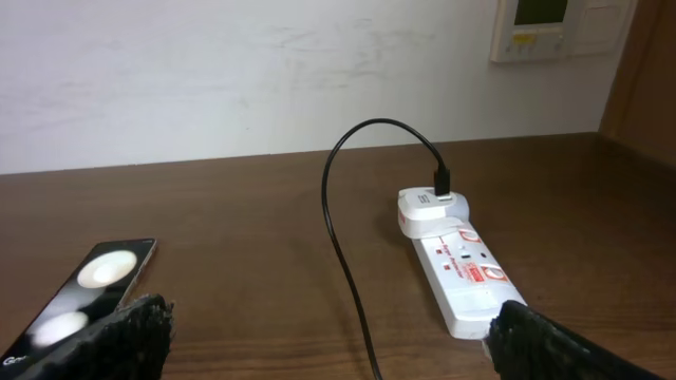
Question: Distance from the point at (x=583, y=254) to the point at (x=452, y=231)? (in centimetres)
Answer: 14.4 cm

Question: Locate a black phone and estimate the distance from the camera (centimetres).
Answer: (x=91, y=290), 33.4 cm

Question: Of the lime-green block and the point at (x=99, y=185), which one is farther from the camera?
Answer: not visible

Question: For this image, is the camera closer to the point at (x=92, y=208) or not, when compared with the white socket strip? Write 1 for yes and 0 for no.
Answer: 0

